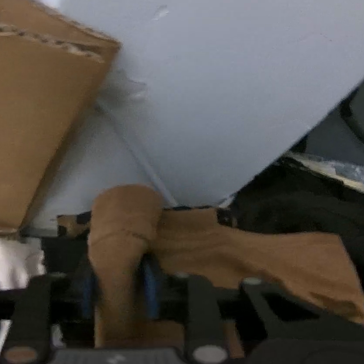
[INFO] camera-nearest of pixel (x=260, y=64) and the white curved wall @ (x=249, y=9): The white curved wall @ (x=249, y=9).
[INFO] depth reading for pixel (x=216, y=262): 192 mm.
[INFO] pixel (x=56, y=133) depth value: 139 mm.
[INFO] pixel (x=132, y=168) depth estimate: 233 mm.
